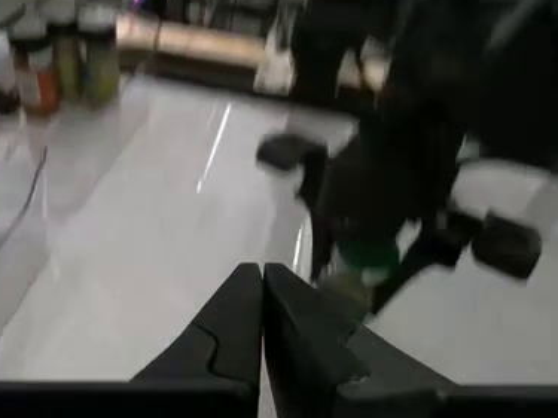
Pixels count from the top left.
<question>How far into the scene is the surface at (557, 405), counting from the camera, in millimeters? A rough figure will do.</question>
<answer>37</answer>
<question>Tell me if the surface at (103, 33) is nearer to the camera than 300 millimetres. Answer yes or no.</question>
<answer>No</answer>
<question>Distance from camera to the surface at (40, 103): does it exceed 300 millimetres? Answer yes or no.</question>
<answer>Yes</answer>
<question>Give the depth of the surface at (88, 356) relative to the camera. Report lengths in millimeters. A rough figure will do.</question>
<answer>355</answer>
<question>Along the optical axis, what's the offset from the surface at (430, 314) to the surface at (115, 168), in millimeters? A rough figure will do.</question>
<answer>73</answer>
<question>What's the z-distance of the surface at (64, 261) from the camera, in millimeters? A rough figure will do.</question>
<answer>414</answer>
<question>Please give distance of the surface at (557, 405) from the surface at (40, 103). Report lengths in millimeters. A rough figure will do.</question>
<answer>600</answer>
